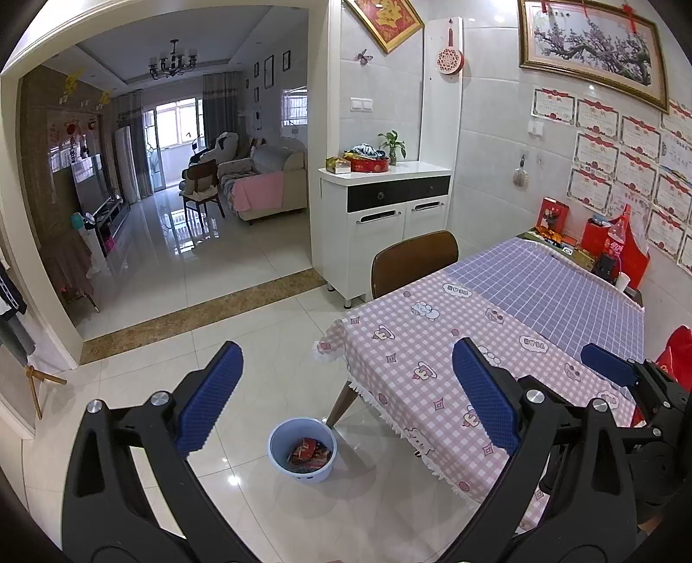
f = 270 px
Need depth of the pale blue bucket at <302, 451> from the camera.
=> around 34.4 in
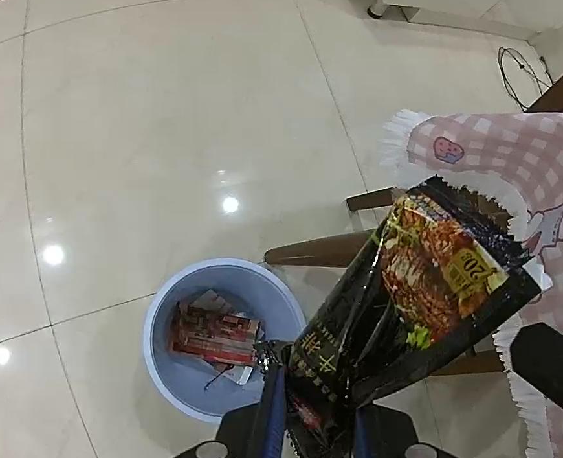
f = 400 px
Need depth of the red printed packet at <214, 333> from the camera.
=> around 29.9 in
